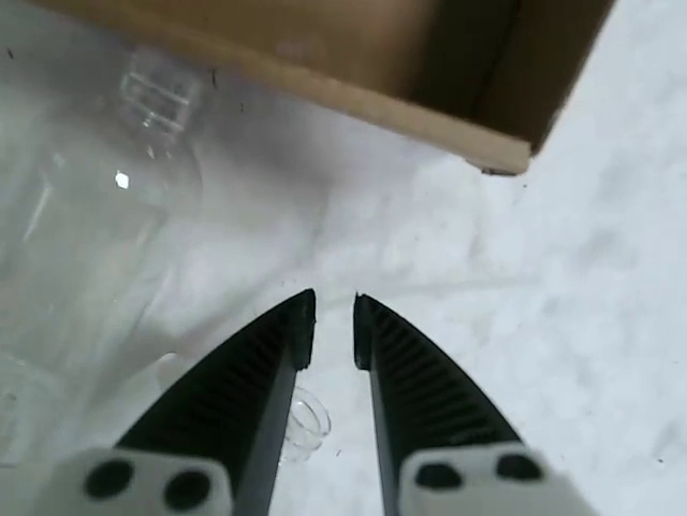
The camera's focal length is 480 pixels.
1. What is the distance between the camera and the point at (x=42, y=245)?
5.9 inches
2. hey which is further back, the point at (x=40, y=300) or the point at (x=449, y=409)
The point at (x=40, y=300)
3. Depth of the point at (x=119, y=216) from the viewer?
5.8 inches
4. Between the point at (x=612, y=261) and the point at (x=449, y=409), how far is it?
3.5 inches
5. How distant is the point at (x=42, y=245) from the point at (x=119, y=216)?
1.1 inches
6. What depth does the camera see the point at (x=88, y=266) at?
6.0 inches
